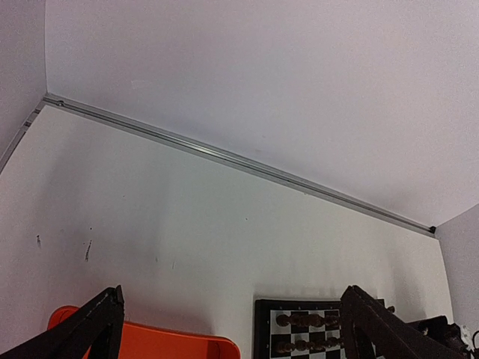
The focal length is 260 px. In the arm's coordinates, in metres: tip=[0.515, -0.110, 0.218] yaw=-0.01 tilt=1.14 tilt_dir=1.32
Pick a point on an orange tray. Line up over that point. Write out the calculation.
Orange tray: at (145, 342)
Going straight down, the gripper lands at: (146, 322)
Offset right in the picture ≈ 0.000 m
Offset up in the picture ≈ -0.024 m
Picture right, in the arm's axes = (cos(yaw), sin(yaw)) = (cos(-0.01), sin(-0.01)) = (1.000, -0.010)
Picture up, in the arm's axes = (-sin(yaw), cos(yaw)) = (0.010, 1.000)
Move = offset right · picture right + offset up · picture up = 0.000 · (1.000, -0.010) + (-0.024) · (0.010, 1.000) = (0.000, -0.024) m
Target = tip + move = (0.515, -0.110) + (0.000, -0.024) = (0.515, -0.134) m
Length of the move = √(0.000² + (-0.024)²) = 0.024 m
Lined up before the move (within 0.02 m)? 0.024 ≥ 0.02, so no
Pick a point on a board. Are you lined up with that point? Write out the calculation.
Board: at (270, 334)
Going straight down, the gripper lands at: (146, 322)
Offset right in the picture ≈ 0.151 m
Offset up in the picture ≈ -0.009 m
Picture right, in the arm's axes = (cos(yaw), sin(yaw)) = (cos(-0.01), sin(-0.01)) = (1.000, -0.010)
Picture up, in the arm's axes = (-sin(yaw), cos(yaw)) = (0.010, 1.000)
Move = offset right · picture right + offset up · picture up = 0.151 · (1.000, -0.010) + (-0.009) · (0.010, 1.000) = (0.151, -0.011) m
Target = tip + move = (0.515, -0.110) + (0.151, -0.011) = (0.666, -0.121) m
Length of the move = √(0.151² + (-0.011)²) = 0.151 m
Lined up (within 0.02 m)? 0.151 ≥ 0.02, so no
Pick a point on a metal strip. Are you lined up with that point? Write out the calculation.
Metal strip: at (114, 120)
Going straight down, the gripper lands at: (146, 322)
Offset right in the picture ≈ -0.104 m
Offset up in the picture ≈ 0.284 m
Picture right, in the arm's axes = (cos(yaw), sin(yaw)) = (cos(-0.01), sin(-0.01)) = (1.000, -0.010)
Picture up, in the arm's axes = (-sin(yaw), cos(yaw)) = (0.010, 1.000)
Move = offset right · picture right + offset up · picture up = -0.104 · (1.000, -0.010) + 0.284 · (0.010, 1.000) = (-0.101, 0.285) m
Target = tip + move = (0.515, -0.110) + (-0.101, 0.285) = (0.414, 0.175) m
Length of the move = √((-0.101)² + 0.285²) = 0.302 m
Lined up (within 0.02 m)? 0.302 ≥ 0.02, so no
